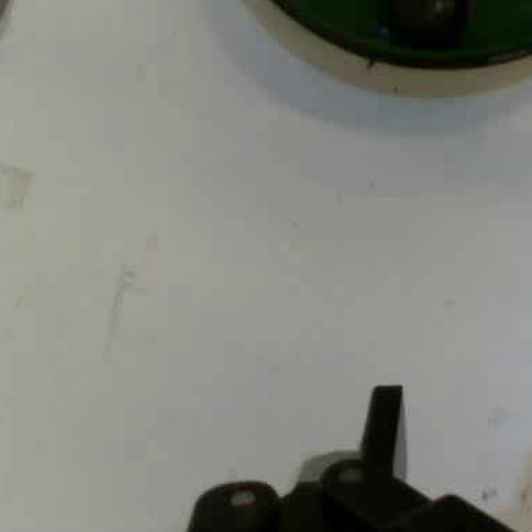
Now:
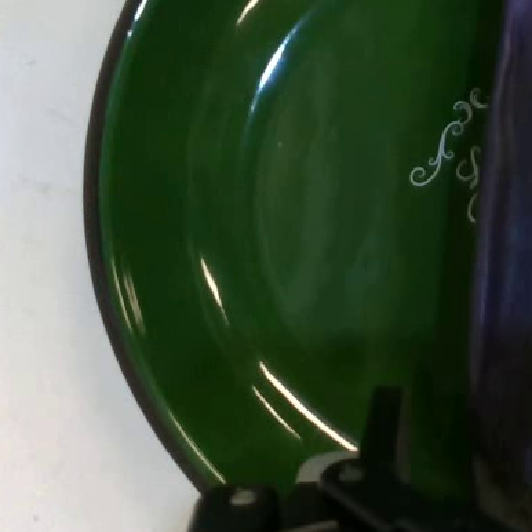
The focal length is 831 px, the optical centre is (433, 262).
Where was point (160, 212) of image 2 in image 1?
out of view
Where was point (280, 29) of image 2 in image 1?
out of view
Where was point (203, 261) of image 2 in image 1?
out of view
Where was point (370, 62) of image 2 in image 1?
out of view
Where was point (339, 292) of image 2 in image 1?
out of view
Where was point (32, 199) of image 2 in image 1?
out of view
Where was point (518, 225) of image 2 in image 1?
out of view
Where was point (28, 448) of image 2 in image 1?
out of view
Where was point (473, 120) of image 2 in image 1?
out of view
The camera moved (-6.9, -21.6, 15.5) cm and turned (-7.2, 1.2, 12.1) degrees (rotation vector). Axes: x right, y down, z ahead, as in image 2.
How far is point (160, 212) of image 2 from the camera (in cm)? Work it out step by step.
In image 1: out of view, so can't triangulate
Depth by eye ≈ 22.8 cm
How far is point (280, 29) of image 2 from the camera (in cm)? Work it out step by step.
In image 1: out of view, so can't triangulate
Depth by eye ≈ 23.8 cm
